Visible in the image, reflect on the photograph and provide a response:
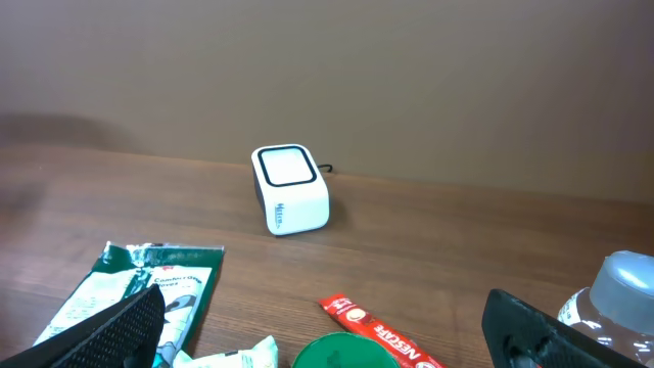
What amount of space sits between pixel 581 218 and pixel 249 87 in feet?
1.955

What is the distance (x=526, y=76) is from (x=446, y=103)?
12.4cm

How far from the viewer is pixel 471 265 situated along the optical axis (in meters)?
0.405

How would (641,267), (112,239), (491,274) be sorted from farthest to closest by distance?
1. (112,239)
2. (491,274)
3. (641,267)

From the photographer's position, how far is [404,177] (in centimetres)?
62.8

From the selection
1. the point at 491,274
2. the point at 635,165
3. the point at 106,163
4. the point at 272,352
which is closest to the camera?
the point at 272,352

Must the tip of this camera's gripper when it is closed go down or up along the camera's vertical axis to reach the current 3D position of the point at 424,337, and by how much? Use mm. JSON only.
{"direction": "down", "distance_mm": 110}

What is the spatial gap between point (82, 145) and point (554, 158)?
0.956 metres

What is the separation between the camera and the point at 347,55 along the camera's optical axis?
551 mm

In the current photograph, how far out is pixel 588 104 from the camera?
1.692 feet

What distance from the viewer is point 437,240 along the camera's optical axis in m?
0.451

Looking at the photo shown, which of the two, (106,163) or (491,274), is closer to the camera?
(491,274)

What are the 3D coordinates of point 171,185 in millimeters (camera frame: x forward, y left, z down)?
(579, 268, 4)

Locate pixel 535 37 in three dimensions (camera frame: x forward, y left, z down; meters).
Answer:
(0.489, -0.316, -0.217)

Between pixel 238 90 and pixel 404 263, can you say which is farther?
pixel 238 90

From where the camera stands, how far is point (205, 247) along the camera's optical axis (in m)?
0.421

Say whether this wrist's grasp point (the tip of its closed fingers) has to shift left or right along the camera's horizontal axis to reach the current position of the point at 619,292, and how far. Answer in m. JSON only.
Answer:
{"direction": "right", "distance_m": 0.181}

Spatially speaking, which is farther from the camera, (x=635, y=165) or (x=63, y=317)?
(x=635, y=165)

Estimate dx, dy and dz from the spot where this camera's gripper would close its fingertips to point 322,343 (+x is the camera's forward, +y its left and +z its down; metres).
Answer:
(0.110, 0.001, 0.065)

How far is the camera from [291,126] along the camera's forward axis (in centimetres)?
62.6

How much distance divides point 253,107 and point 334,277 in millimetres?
377

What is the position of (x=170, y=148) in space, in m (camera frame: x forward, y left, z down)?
(0.698, 0.325, -0.073)

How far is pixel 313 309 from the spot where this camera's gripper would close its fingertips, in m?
0.259

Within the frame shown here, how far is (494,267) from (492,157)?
247 millimetres

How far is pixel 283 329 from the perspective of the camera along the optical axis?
1.024 feet

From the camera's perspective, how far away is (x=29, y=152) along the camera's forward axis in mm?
701

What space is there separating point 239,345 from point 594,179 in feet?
2.038
